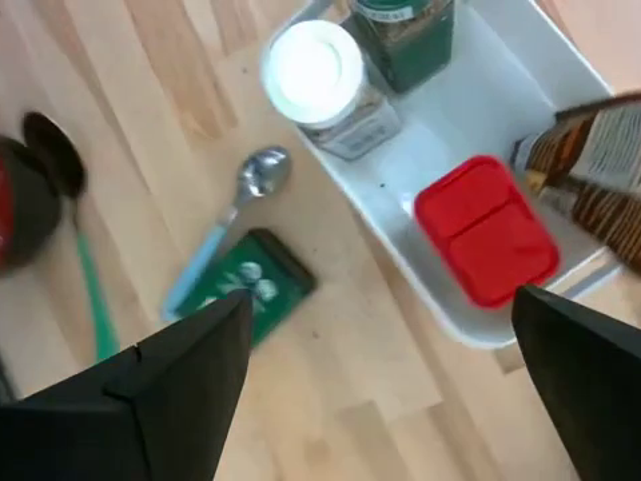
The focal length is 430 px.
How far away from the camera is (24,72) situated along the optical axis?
36.2 cm

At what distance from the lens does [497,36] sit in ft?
0.874

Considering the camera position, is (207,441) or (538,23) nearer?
(207,441)

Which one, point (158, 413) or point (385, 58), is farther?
point (385, 58)

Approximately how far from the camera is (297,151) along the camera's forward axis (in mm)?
306

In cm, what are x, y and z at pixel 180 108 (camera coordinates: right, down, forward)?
(-10.2, -9.7, 32.8)

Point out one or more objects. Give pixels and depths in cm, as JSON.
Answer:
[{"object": "white-capped jar", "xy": [315, 74], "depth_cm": 18.7}, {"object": "brown packet", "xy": [634, 169], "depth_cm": 18.3}, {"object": "green-capped jar", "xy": [394, 32], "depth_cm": 19.4}, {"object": "white tray", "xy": [425, 144], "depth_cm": 27.9}, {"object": "red box", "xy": [485, 246], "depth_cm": 19.4}]

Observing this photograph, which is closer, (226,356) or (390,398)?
(226,356)

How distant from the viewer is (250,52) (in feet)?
1.026

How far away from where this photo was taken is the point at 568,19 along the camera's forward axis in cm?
25.8

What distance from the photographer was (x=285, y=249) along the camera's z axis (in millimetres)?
302

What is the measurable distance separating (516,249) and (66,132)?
34.2cm

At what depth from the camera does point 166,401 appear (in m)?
0.069

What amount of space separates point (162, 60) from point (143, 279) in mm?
165

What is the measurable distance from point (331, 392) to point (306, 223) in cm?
11.9

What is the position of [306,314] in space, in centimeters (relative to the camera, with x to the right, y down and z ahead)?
(-0.9, 5.2, 30.8)

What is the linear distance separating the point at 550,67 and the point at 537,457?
0.244 m

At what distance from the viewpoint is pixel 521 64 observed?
26.3 cm
